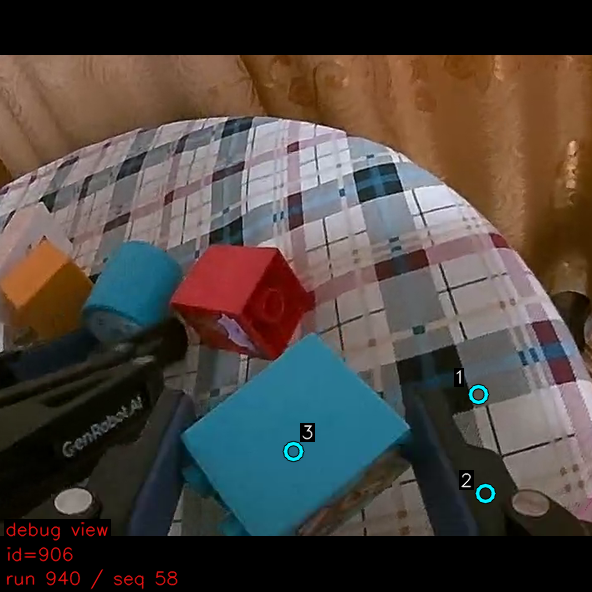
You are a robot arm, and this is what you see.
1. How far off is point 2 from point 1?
Approx. 73 millimetres.
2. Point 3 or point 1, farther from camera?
Point 1.
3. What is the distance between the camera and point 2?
Approx. 81 millimetres.
